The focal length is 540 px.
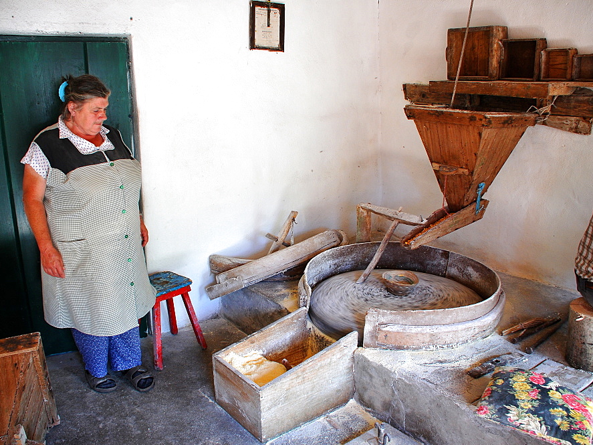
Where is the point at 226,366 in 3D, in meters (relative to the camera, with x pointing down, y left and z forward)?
(0.75, 0.36, 2.80)

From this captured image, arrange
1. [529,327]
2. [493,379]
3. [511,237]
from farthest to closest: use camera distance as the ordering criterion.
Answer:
[511,237] → [529,327] → [493,379]

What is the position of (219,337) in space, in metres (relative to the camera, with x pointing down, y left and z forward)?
(0.80, 0.54, 3.77)

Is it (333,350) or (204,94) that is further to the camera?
(204,94)

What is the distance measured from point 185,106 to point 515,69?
6.97 ft

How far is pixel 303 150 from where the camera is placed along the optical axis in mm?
4219

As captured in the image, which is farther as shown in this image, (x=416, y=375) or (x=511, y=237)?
(x=511, y=237)

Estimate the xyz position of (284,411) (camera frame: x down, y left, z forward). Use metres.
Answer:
(0.96, 0.06, 2.75)

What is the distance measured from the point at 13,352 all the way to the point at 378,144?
3.19 m

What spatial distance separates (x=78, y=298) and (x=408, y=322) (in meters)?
1.79

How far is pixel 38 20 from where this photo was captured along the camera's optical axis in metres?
2.99

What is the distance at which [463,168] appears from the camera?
3.04m

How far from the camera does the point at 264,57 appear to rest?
3.83 metres

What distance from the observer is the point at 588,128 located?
3181mm

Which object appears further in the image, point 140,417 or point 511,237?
point 511,237

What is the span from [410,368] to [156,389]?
59.0 inches

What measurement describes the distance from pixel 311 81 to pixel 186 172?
1.23m

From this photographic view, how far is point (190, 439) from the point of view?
109 inches

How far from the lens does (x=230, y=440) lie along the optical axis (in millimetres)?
2754

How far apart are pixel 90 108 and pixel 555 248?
9.87 feet

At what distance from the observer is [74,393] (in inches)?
124

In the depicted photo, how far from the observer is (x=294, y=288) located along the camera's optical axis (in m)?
3.81

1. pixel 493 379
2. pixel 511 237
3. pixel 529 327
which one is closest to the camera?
pixel 493 379
